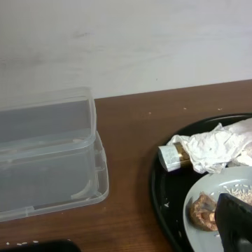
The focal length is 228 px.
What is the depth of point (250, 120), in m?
0.354
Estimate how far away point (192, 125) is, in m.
0.418
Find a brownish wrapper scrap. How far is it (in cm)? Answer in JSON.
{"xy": [176, 155], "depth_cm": 32.9}
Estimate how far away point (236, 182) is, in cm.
29.9
